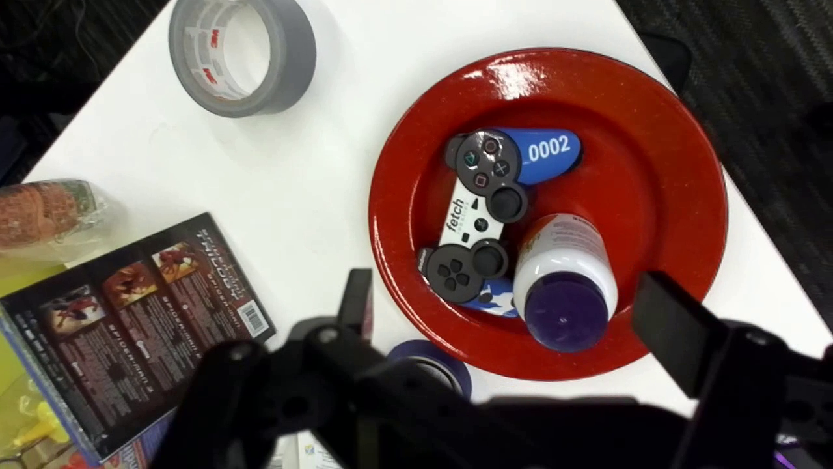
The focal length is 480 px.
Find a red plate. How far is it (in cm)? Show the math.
Position in the image: (643, 187)
Edges: (423, 332), (669, 91)
Apparent span = √((669 − 423)² + (332 − 91)²) = 344 px
Physical span ≈ 26.3 cm
Depth = focal length × physical span / apparent span = 480 × 26.3 / 344 = 36.7 cm
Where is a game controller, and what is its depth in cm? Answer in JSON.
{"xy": [502, 160], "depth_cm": 33.5}
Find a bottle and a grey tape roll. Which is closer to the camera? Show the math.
Bottle: pixel (565, 292), depth ≈ 28.1 cm
Grey tape roll: pixel (270, 96), depth ≈ 36.4 cm
Depths: 28.1 < 36.4
Closer to the camera: bottle
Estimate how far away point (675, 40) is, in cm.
101.0
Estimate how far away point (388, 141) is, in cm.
37.2
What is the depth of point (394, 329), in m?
0.45
